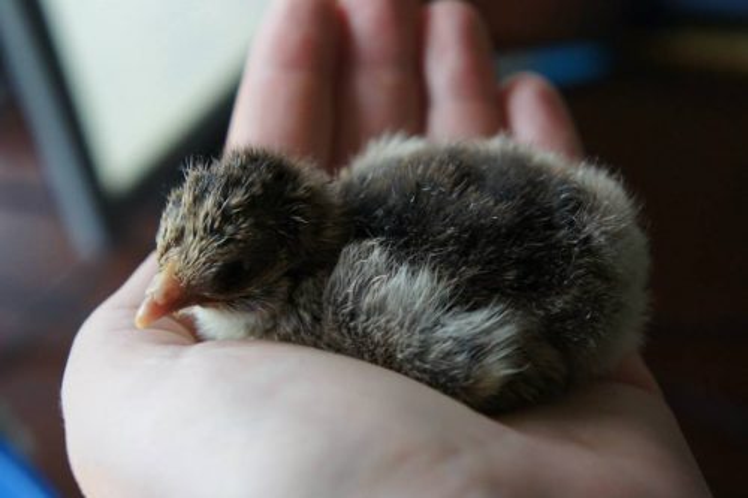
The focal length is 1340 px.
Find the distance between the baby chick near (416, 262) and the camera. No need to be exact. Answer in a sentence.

The baby chick near (416, 262) is at a depth of 0.22 m.

